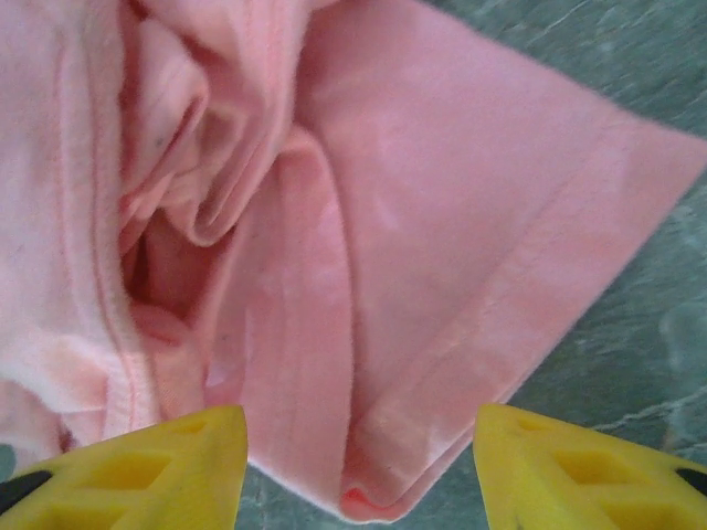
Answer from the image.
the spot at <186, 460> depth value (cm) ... 6.6
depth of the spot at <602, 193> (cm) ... 10.0
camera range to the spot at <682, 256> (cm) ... 9.4
